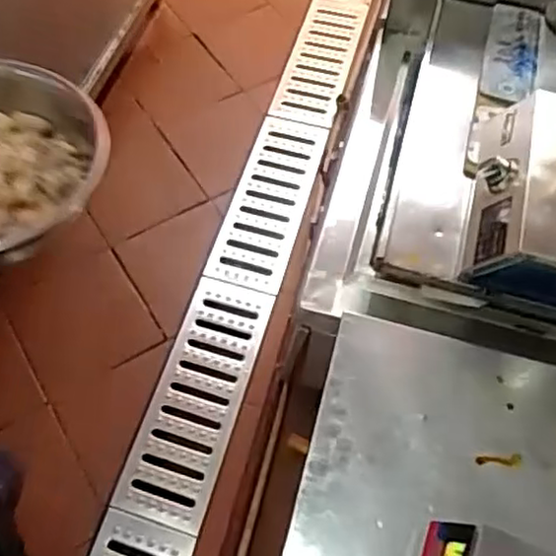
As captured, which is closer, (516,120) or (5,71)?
(5,71)

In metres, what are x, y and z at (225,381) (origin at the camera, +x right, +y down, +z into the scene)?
(-0.127, 0.242, 1.603)

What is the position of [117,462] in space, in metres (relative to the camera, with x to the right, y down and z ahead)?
(-0.357, 0.408, 1.495)

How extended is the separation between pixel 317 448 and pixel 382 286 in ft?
1.027

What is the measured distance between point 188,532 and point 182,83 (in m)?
1.294

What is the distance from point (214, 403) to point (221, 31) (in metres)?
1.255

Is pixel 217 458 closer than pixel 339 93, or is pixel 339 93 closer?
pixel 217 458

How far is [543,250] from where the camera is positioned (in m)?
0.925

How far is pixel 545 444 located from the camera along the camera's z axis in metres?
0.897

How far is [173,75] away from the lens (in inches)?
80.84

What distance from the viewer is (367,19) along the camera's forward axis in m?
2.252

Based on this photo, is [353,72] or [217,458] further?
[353,72]

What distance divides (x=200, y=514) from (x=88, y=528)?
0.238 metres

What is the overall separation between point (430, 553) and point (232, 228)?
1176 millimetres

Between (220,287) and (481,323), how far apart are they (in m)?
0.782

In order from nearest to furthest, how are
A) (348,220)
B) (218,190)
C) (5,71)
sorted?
(5,71) → (348,220) → (218,190)

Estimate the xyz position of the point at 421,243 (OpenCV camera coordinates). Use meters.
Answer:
(0.213, -0.053, 1.019)

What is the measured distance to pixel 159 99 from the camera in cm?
200.5

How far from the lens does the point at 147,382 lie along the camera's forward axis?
62.41 inches

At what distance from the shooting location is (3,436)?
1476mm

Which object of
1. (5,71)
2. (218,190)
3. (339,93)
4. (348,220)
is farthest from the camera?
(339,93)

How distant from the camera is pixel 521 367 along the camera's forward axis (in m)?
0.950

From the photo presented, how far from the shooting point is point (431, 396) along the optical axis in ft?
3.042
